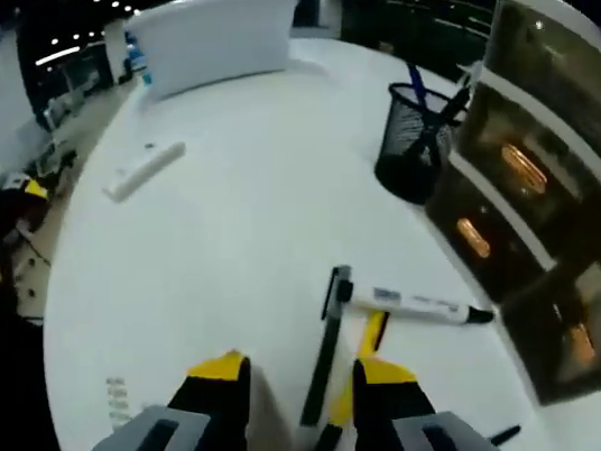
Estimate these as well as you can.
Q: Compute the depth of the yellow pen @ x=372, y=331 in camera coordinates. Round it.
A: 13 cm
Q: How much more distant than the white marker @ x=418, y=305 is the counter @ x=222, y=218? Round it.
A: 6 cm
Q: The black pen @ x=321, y=380 — depth? Round it.
A: 12 cm
Q: Along the viewing direction, how far away is the point at x=238, y=189? Round it.
A: 22 cm
Q: Need depth of the point at x=242, y=221 from the camera. Round it.
A: 20 cm
Q: Camera-to-point at x=292, y=387 range? Round it.
A: 12 cm
Q: what depth is the point at x=454, y=107 at
Round it.
A: 17 cm
Q: distance the counter @ x=222, y=218 and the white marker @ x=418, y=305
Round it.
A: 17 cm
